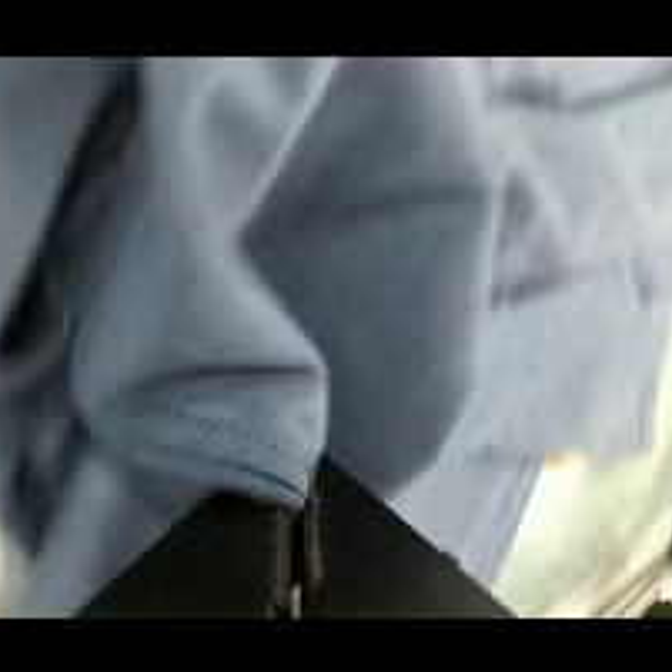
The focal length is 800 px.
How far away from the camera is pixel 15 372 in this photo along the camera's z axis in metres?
0.170

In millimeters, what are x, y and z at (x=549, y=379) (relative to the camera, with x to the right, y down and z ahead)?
(103, 21, 393)

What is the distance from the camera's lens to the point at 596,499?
51.6 centimetres

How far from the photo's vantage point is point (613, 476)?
52.7 cm

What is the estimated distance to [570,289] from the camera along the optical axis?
372 millimetres

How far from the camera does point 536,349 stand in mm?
369

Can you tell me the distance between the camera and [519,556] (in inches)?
17.53

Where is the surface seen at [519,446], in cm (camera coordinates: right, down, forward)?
(9.0, 5.4, 39.5)

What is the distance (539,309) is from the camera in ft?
1.169

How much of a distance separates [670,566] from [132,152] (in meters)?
0.680

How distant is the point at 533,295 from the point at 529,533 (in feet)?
0.533

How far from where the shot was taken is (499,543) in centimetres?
41.8

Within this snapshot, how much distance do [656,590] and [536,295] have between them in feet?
1.513

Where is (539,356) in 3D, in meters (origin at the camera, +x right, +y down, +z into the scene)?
(0.094, 0.009, 0.373)

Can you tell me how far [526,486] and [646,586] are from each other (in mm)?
325

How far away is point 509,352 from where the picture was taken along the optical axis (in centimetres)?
34.8

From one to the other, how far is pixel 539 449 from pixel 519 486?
22 mm

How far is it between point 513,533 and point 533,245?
171mm
